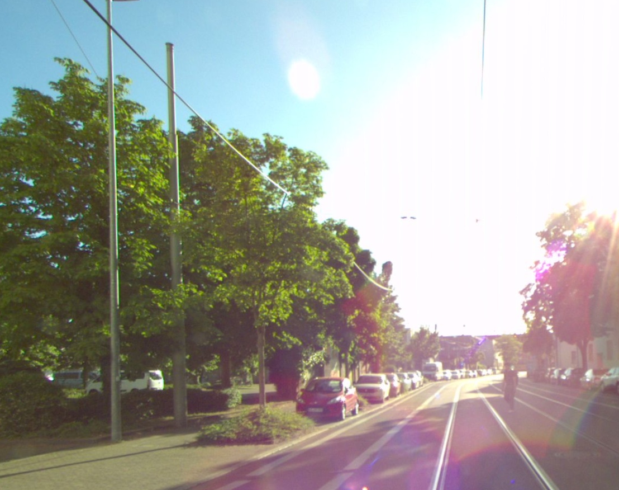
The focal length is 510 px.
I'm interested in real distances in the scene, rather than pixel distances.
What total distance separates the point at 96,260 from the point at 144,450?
18.2 ft

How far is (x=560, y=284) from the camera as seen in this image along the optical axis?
105ft

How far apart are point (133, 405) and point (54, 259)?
4593 mm

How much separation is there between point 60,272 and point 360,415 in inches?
412

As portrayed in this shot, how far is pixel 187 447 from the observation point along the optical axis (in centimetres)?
1202

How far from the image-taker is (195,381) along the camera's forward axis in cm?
5793

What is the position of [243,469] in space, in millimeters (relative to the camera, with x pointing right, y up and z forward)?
(-1242, -4127, 9559)

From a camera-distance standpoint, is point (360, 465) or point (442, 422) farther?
point (442, 422)

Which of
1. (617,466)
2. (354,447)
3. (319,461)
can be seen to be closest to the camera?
(617,466)

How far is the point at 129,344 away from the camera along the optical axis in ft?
47.0

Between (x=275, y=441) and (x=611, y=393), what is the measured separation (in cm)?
2270

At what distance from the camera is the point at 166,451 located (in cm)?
1154

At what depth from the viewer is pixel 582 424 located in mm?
11972

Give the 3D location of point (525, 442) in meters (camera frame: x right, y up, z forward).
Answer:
(4.60, -4.12, 9.80)

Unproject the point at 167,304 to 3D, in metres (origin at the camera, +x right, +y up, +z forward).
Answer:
(-3.24, -1.54, 13.80)

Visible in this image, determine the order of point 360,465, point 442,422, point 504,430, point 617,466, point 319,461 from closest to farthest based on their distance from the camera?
point 617,466, point 360,465, point 319,461, point 504,430, point 442,422

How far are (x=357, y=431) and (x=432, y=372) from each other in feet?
173

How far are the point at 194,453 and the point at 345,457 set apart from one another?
3.44m

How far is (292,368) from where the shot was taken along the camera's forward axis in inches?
974

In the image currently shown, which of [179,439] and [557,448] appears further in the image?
[179,439]

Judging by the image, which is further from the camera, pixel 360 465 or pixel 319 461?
pixel 319 461

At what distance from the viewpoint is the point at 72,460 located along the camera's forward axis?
1084 centimetres

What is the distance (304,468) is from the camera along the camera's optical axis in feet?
29.3
